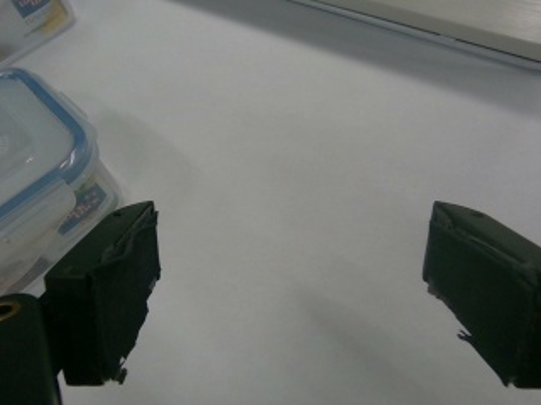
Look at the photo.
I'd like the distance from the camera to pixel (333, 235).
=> It's about 17.1 cm away.
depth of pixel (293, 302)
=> Pixel (293, 302) sits about 15.6 cm away.
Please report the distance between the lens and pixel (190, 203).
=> 18.8 cm or so.
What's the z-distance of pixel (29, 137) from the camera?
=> 15.0 cm, roughly.
